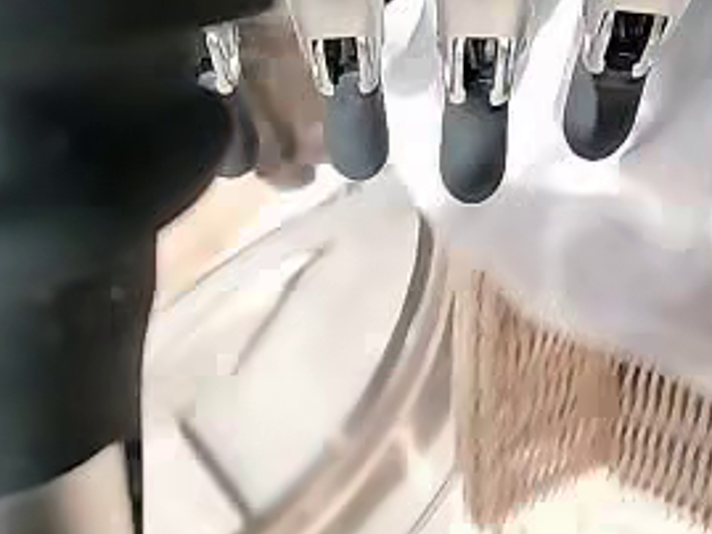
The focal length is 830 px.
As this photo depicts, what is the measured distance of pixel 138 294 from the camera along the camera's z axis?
7.1cm

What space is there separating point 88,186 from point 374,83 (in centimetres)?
11.3

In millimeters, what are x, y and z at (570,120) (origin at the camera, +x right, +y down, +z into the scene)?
(41, -28, 164)

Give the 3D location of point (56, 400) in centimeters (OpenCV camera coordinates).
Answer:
(-2.4, 1.1, 6.6)

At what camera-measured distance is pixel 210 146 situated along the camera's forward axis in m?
0.067

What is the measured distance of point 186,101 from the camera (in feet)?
0.208

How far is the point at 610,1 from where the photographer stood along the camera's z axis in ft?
0.448

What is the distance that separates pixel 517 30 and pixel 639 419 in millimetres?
226

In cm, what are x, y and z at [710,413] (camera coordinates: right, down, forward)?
(13.7, 5.7, 31.7)

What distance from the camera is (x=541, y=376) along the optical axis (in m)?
0.330

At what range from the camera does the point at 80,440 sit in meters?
0.070

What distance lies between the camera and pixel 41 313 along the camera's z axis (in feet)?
0.202

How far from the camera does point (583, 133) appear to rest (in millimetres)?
163

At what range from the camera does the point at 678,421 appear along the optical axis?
0.325 metres
